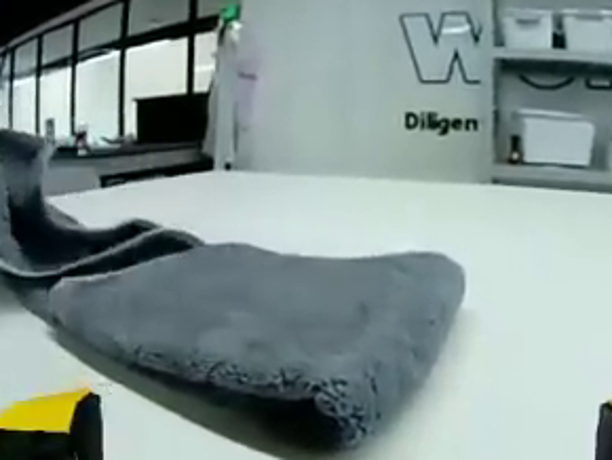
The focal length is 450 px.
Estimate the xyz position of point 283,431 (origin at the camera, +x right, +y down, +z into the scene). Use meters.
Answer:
(-0.011, 0.087, 0.180)

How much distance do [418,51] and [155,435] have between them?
273.7 centimetres

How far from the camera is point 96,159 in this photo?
7.578ft

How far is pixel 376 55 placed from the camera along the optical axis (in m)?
2.633

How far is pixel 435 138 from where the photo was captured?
2.589 m

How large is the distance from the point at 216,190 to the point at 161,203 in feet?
0.523

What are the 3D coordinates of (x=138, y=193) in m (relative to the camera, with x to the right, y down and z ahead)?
(-0.355, -0.074, 0.899)

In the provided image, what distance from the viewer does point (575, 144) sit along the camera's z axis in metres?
1.900

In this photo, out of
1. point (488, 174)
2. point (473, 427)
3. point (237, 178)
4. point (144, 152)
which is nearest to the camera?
point (473, 427)

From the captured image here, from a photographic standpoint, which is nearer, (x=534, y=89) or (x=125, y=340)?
(x=125, y=340)

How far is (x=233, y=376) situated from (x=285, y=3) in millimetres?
2967

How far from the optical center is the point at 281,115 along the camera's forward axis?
9.453 feet

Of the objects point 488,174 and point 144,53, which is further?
point 144,53

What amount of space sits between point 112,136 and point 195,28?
1634 mm

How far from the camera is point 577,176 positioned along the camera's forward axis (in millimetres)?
1856

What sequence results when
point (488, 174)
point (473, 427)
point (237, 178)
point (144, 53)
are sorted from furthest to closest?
point (144, 53) → point (488, 174) → point (237, 178) → point (473, 427)

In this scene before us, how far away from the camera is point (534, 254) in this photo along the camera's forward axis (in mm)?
422

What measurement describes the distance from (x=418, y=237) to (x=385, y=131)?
2318mm

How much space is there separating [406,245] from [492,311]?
18.6 centimetres

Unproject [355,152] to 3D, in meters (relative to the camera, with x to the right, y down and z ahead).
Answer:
(0.315, -0.489, 2.816)

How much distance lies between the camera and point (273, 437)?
17.6 centimetres

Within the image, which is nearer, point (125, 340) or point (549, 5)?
point (125, 340)

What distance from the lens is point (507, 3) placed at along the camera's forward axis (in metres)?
2.200
